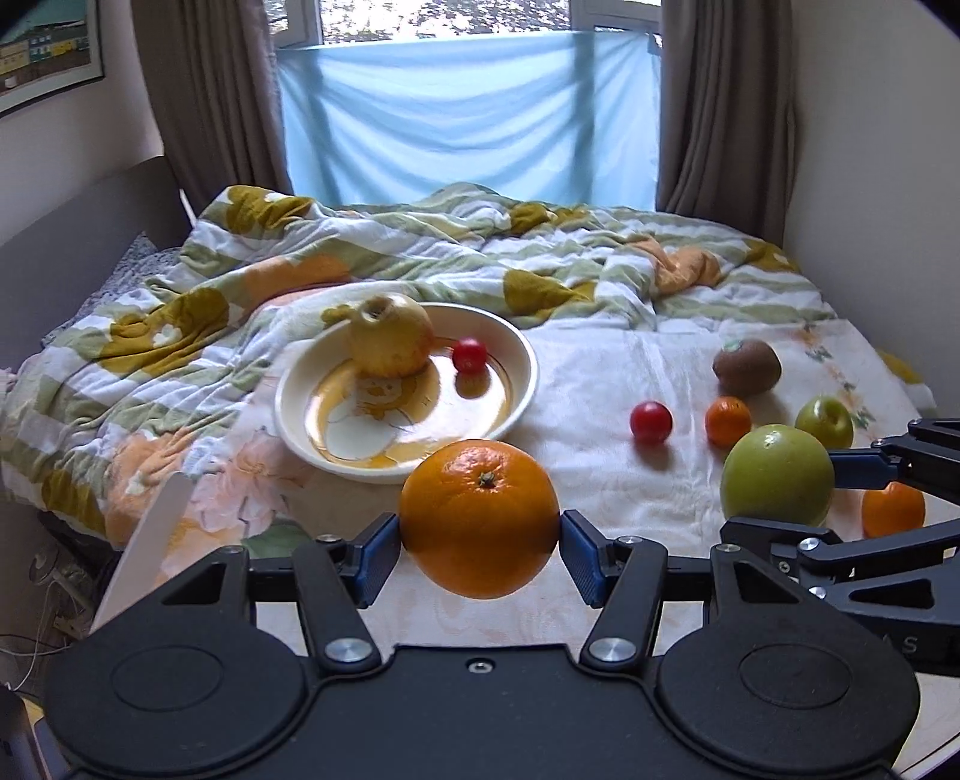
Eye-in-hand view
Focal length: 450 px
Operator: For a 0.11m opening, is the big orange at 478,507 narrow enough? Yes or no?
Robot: yes
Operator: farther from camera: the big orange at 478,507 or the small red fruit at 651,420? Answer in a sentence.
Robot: As for the big orange at 478,507 and the small red fruit at 651,420, the farther away is the small red fruit.
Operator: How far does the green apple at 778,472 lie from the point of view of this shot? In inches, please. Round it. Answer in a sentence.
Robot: Along the camera's viewing axis, the green apple at 778,472 is 6in out.
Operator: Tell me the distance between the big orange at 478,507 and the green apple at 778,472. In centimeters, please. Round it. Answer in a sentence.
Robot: The distance separating the big orange at 478,507 and the green apple at 778,472 is roughly 13cm.
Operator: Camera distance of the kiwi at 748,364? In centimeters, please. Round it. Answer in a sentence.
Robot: In camera coordinates, the kiwi at 748,364 has a depth of 32cm.
